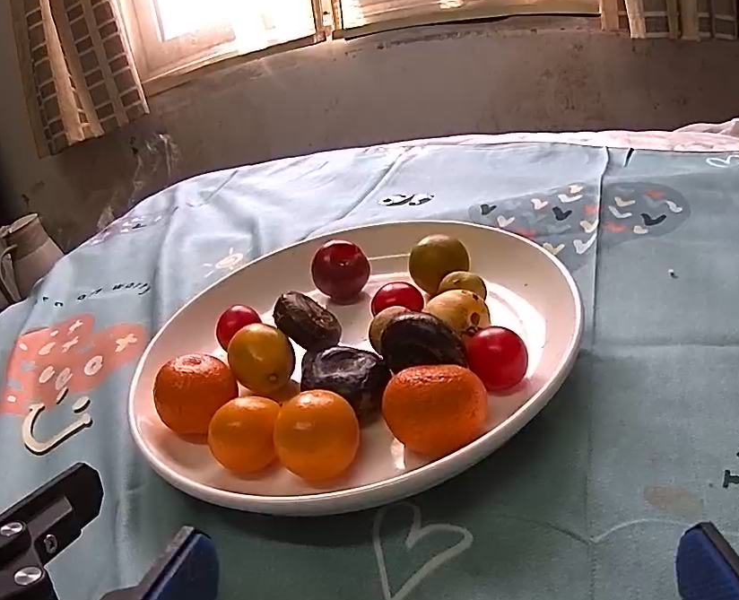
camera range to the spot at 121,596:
7.7cm
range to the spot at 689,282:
29.4cm
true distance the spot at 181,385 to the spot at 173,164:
105.7cm
